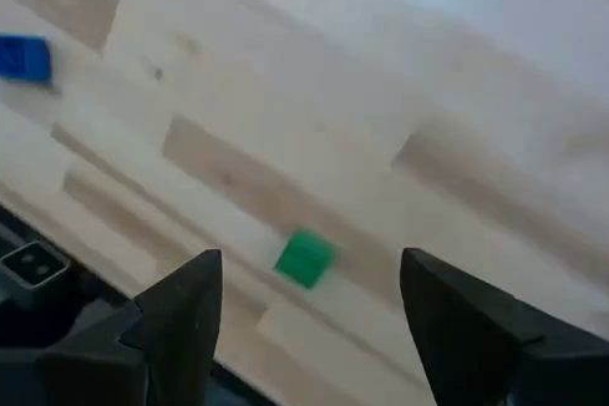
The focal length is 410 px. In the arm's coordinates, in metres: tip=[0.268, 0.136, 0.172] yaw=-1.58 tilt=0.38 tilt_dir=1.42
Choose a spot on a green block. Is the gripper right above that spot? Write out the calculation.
Green block: pixel (306, 258)
Spot straight below the gripper: (385, 151)
Offset right in the image ≈ -0.046 m
Offset up in the image ≈ -0.077 m
Image right, in the arm's axes = (cos(yaw), sin(yaw)) = (cos(-1.58), sin(-1.58)) = (-0.009, -1.000)
Image up, in the arm's axes = (-sin(yaw), cos(yaw)) = (1.000, -0.009)
Move = offset right × image right + offset up × image up = -0.046 × (-0.009, -1.000) + (-0.077) × (1.000, -0.009) = (-0.077, 0.047) m
New position = tip + move = (0.268, 0.136) + (-0.077, 0.047) = (0.191, 0.183) m
Length of the move = √((-0.077)² + 0.047²) = 0.090 m
Lined up (within 0.02 m)? 0.090 ≥ 0.02, so no
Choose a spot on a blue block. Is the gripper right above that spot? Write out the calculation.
Blue block: pixel (5, 55)
Spot straight below the gripper: (385, 151)
Offset right in the image ≈ -0.293 m
Offset up in the image ≈ 0.062 m
Image right, in the arm's axes = (cos(yaw), sin(yaw)) = (cos(-1.58), sin(-1.58)) = (-0.009, -1.000)
Image up, in the arm's axes = (-sin(yaw), cos(yaw)) = (1.000, -0.009)
Move = offset right × image right + offset up × image up = -0.293 × (-0.009, -1.000) + 0.062 × (1.000, -0.009) = (0.065, 0.292) m
New position = tip + move = (0.268, 0.136) + (0.065, 0.292) = (0.333, 0.428) m
Length of the move = √(0.065² + 0.292²) = 0.299 m
Lined up (within 0.02 m)? 0.299 ≥ 0.02, so no
